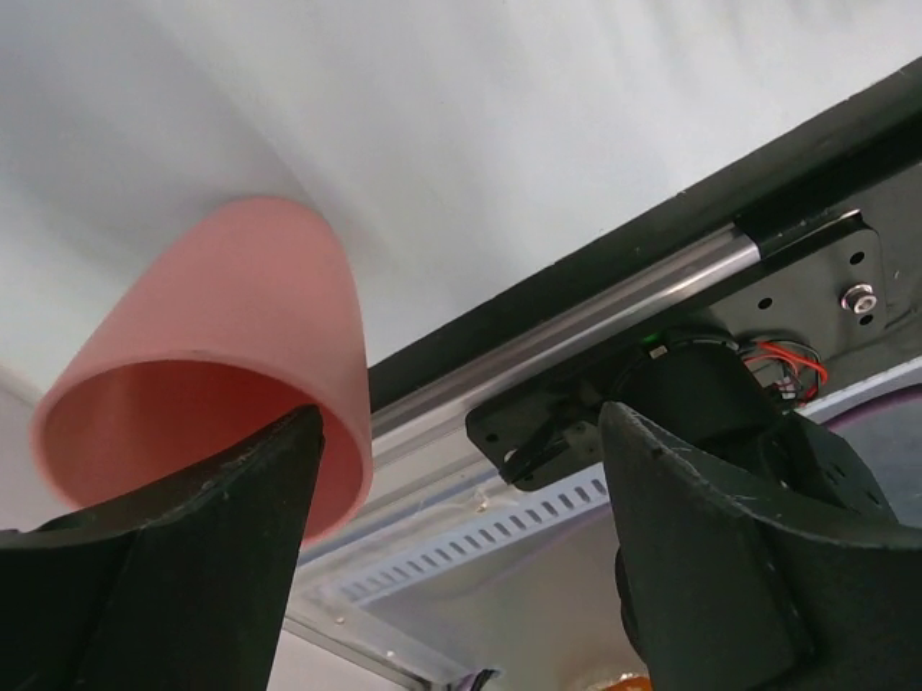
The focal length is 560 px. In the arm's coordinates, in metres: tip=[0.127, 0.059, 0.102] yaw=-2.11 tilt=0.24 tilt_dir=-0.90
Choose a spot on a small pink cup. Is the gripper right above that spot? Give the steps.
Small pink cup: at (238, 330)
Going straight down, the gripper lands at: (440, 252)
Gap right in the image: about -0.047 m
Gap up in the image: about 0.035 m (as if seen from straight overhead; perspective puts the point's pixel below the landing spot)
Image right, in the arm's axes = (cos(yaw), sin(yaw)) = (cos(-2.11), sin(-2.11)) = (-0.513, -0.858)
Image up, in the arm's axes = (-sin(yaw), cos(yaw)) = (0.858, -0.513)
Move = gap right * image right + gap up * image up = -0.047 * (-0.513, -0.858) + 0.035 * (0.858, -0.513) = (0.054, 0.022) m
New position = tip + move = (0.127, 0.059) + (0.054, 0.022) = (0.181, 0.081) m
Distance to move = sqrt(0.054^2 + 0.022^2) = 0.058 m
Lined up (within 0.02 m)? 0.058 >= 0.02, so no
